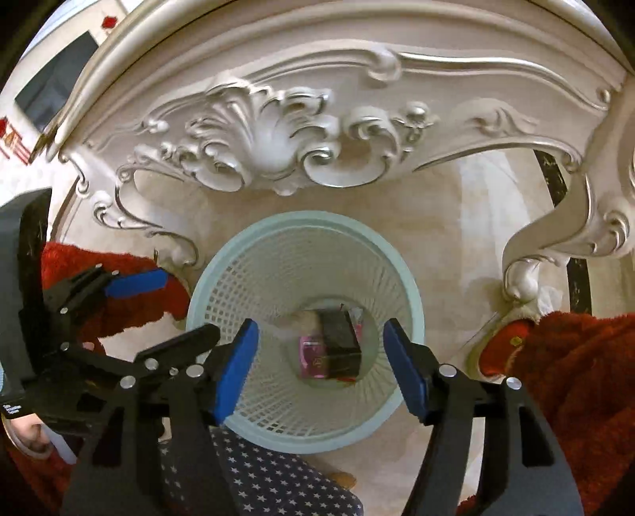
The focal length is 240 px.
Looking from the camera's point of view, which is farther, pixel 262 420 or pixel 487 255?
pixel 487 255

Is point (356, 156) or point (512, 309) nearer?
point (356, 156)

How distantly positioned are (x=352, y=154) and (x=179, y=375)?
7.13 inches

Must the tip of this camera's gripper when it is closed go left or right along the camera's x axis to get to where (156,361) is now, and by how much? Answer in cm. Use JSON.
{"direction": "left", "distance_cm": 7.9}

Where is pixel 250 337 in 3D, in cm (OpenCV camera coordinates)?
(-3.4, 3.7, 10.8)

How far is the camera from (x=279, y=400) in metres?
0.280

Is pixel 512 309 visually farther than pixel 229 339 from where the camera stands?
Yes

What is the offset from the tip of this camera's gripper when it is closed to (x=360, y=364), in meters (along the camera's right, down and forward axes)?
(0.065, 0.143, 0.258)

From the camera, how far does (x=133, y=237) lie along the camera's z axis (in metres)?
0.693

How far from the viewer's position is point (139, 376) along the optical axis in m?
0.073

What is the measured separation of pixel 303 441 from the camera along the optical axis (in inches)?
6.93

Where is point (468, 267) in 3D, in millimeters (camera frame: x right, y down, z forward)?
(290, 14, 421)

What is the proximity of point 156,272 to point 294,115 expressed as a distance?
0.163 m

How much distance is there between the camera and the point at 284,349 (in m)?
0.426

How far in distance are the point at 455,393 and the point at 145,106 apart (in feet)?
0.892

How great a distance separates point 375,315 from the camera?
1.232ft

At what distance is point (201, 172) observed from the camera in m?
0.225

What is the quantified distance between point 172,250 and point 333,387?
473mm

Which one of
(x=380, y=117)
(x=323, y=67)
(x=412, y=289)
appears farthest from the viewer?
(x=412, y=289)

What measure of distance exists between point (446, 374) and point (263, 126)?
182 millimetres

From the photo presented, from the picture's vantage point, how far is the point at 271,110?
14.1 cm

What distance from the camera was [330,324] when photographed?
0.427 metres

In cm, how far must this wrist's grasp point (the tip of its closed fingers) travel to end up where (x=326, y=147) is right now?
12.8

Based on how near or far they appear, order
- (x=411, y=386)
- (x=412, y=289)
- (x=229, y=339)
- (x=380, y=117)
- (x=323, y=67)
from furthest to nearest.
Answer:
(x=229, y=339)
(x=412, y=289)
(x=380, y=117)
(x=323, y=67)
(x=411, y=386)

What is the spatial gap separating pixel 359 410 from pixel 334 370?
18.5 cm

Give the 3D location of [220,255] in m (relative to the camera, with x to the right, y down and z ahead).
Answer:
(-0.122, -0.006, 0.274)

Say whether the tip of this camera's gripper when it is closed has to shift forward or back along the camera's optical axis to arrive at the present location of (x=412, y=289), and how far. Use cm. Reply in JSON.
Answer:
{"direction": "forward", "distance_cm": 7.8}
